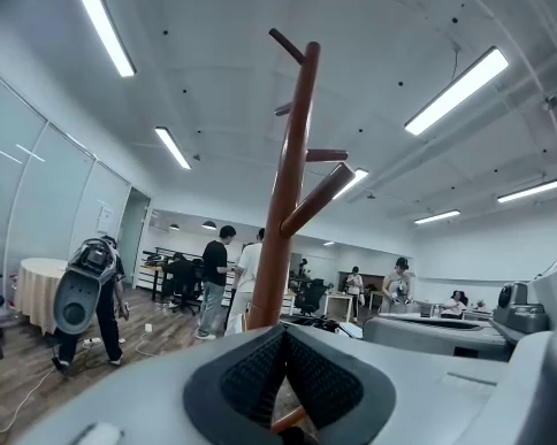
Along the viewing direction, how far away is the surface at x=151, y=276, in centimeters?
Approximately 375.7 cm
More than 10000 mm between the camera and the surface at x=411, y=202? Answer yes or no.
No
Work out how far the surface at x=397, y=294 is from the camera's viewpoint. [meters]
Approximately 2.262 m
